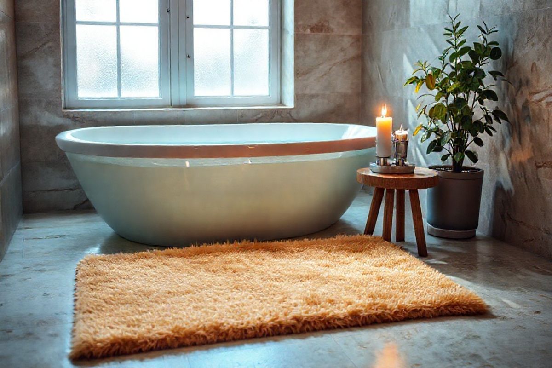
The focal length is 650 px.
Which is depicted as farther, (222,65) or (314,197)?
(222,65)

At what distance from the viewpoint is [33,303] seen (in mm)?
2371

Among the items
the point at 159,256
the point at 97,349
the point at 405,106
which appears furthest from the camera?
the point at 405,106

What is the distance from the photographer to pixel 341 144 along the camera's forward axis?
312 cm

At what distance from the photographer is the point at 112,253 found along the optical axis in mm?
3021

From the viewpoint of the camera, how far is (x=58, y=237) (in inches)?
133

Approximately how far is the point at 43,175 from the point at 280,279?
2.13 metres

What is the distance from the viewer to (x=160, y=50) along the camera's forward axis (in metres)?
4.36

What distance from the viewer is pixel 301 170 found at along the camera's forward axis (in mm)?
3086

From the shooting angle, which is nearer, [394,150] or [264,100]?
[394,150]

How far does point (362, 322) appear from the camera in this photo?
2.17 metres

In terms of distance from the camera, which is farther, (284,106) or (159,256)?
(284,106)

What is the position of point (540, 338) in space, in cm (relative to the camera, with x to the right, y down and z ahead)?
(84, 49, 207)

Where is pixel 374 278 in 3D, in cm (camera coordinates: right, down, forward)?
(39, 37, 256)

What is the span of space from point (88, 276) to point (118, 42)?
2131 millimetres

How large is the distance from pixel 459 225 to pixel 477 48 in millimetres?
876

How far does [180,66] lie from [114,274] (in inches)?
84.5

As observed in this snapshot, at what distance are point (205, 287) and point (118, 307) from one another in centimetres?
35

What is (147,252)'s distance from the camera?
2.92 m

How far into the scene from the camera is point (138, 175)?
2936 mm

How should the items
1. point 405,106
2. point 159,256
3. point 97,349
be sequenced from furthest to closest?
point 405,106 > point 159,256 > point 97,349

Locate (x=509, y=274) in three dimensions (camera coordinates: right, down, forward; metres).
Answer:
(0.98, 0.38, 2.73)

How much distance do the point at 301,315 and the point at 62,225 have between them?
198 centimetres
